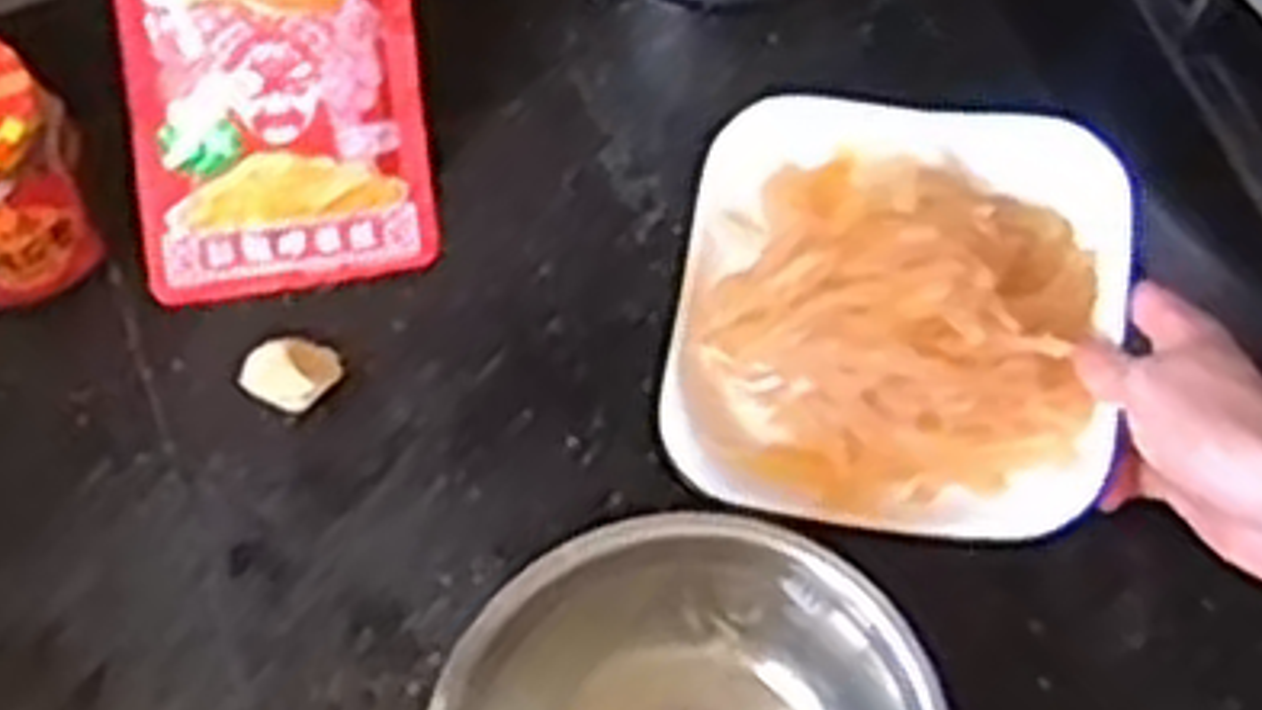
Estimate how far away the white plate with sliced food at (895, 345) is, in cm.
73.3
